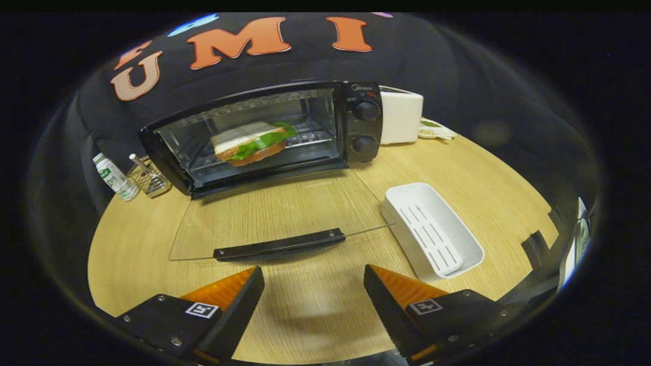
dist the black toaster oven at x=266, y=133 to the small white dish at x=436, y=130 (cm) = 44.9
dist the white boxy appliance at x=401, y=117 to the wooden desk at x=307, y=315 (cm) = 41.4
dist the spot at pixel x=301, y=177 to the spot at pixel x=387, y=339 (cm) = 31.2
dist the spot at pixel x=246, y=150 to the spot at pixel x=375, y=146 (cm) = 20.2
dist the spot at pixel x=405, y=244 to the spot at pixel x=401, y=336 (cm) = 15.2
